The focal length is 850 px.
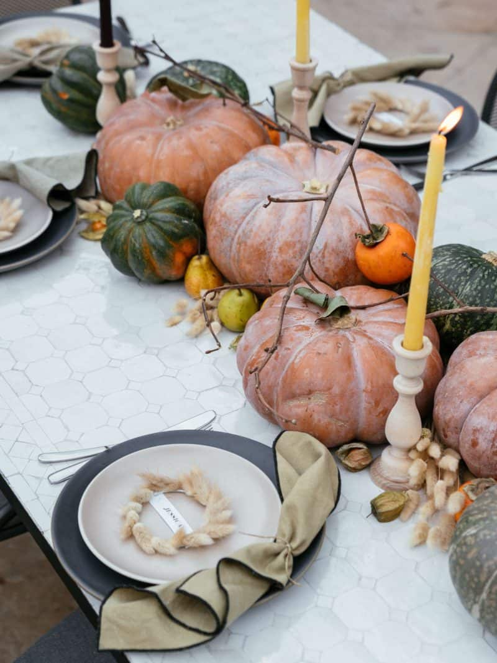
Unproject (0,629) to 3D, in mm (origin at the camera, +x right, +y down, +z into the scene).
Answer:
(-599, 719, 2066)

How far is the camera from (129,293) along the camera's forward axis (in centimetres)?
161

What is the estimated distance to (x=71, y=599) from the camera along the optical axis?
2.13 meters

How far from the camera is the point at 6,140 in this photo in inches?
81.0

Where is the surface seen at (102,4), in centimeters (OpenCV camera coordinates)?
(-31, -70, 184)

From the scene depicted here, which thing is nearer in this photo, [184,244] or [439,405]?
[439,405]

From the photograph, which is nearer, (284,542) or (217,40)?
(284,542)

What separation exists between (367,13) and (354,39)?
114 inches

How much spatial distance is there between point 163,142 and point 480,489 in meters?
0.96

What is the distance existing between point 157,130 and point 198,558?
0.97m

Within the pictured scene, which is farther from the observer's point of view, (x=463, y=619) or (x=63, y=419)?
(x=63, y=419)

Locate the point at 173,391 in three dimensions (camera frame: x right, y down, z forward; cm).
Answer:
(-12, 10, 138)

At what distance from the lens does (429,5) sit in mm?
5312

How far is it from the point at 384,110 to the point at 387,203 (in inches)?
25.5

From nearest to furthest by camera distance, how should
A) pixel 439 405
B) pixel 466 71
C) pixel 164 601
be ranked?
pixel 164 601
pixel 439 405
pixel 466 71

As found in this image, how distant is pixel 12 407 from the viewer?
1.34m

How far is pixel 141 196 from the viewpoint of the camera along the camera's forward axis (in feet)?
5.17

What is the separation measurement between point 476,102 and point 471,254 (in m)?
3.18

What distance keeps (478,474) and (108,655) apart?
63 centimetres

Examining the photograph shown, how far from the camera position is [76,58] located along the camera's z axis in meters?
2.00

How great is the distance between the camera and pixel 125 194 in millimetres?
1652

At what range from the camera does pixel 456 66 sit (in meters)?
4.59

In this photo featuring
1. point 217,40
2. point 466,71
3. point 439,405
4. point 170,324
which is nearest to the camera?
point 439,405
